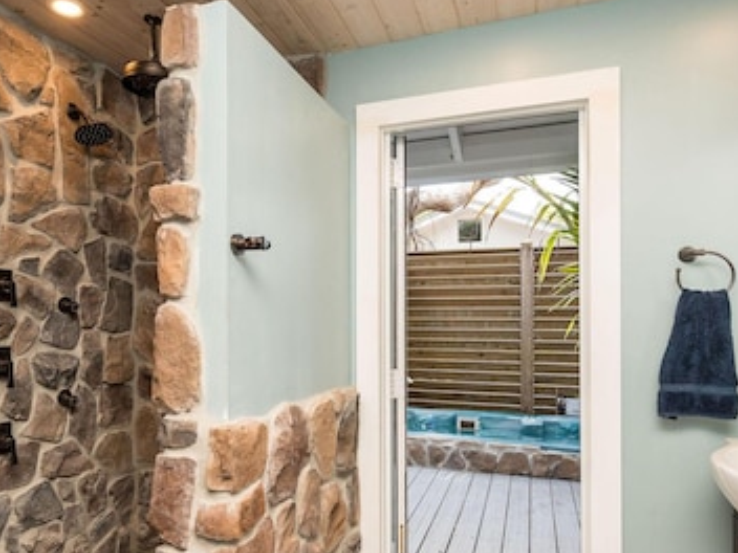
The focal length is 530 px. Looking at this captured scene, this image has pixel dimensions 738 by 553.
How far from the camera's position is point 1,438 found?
176 centimetres

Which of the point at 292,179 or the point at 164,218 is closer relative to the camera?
the point at 164,218

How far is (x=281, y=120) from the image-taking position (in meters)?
1.66

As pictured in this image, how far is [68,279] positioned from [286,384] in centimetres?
113

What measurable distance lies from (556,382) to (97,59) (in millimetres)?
4532

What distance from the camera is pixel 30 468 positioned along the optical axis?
186 centimetres

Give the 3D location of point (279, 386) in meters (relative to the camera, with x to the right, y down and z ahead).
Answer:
(-0.28, 0.34, 1.58)

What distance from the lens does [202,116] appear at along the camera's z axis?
1352 millimetres

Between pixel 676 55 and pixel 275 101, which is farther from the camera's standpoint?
pixel 676 55

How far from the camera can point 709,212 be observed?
1894 mm

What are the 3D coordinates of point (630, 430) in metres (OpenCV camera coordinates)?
(0.92, 0.56, 1.91)

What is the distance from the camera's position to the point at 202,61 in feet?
4.47

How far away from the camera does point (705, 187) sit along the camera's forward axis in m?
1.90

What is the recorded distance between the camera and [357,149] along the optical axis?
224 cm

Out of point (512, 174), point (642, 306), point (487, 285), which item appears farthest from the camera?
point (487, 285)

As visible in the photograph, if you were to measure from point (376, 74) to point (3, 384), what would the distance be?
1.89 meters

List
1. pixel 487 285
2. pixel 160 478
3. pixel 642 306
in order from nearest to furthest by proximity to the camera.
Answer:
1. pixel 160 478
2. pixel 642 306
3. pixel 487 285

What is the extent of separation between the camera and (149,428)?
2389 mm

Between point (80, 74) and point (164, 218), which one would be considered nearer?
point (164, 218)

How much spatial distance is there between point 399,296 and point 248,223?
3.35ft

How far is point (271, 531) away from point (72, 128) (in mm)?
1799

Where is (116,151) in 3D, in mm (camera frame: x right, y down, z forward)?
(-1171, -566, 2377)

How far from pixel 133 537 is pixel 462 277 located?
402 cm
